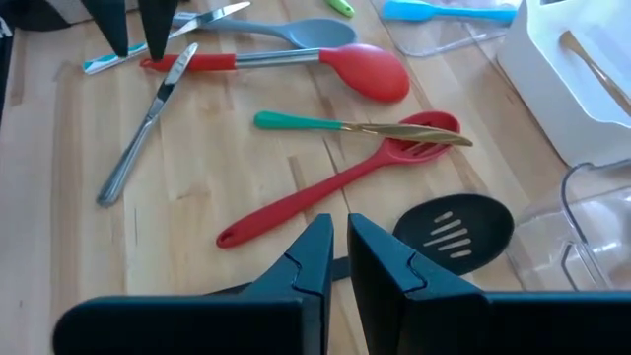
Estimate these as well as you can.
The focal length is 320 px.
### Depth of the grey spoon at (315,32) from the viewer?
0.398 metres

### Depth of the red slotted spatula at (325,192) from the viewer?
0.317 metres

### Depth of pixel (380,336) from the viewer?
0.077 metres

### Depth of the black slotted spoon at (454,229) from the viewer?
0.298 metres

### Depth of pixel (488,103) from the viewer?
0.365 metres

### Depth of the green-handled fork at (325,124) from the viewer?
0.349 metres

